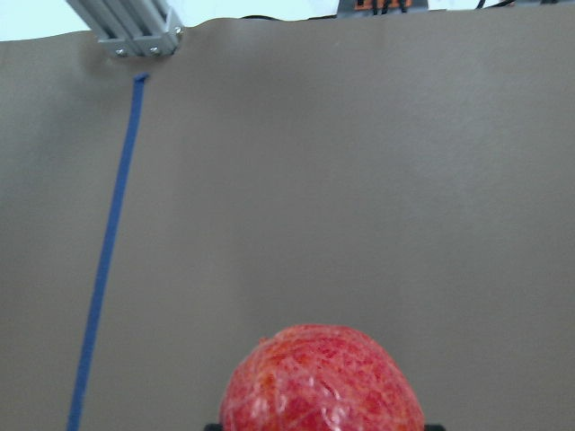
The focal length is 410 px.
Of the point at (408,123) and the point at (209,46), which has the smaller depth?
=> the point at (408,123)
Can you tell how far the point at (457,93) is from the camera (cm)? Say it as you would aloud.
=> thirty-three centimetres
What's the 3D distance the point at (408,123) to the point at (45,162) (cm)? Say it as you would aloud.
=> thirty-two centimetres
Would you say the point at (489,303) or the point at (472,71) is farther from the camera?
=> the point at (472,71)
